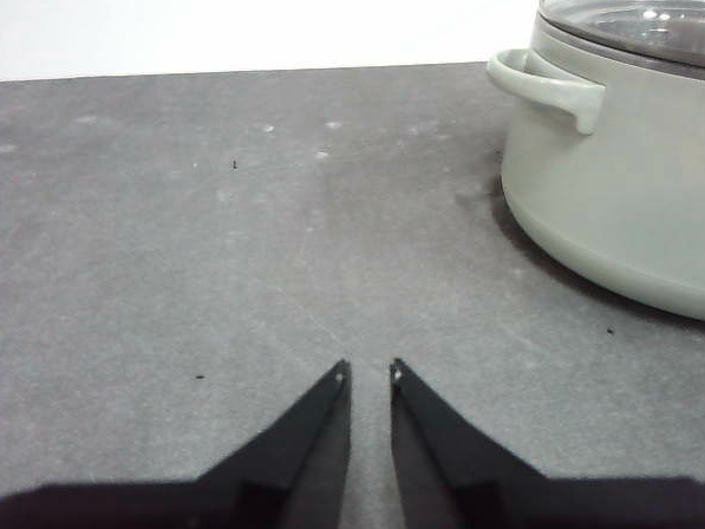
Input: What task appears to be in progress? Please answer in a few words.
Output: Possibly approaching a lidded pot
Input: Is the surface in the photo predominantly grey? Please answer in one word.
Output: Yes
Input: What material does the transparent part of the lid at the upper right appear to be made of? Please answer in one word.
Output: Glass
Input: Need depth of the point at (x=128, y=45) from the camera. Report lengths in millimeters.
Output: Around 671 mm.
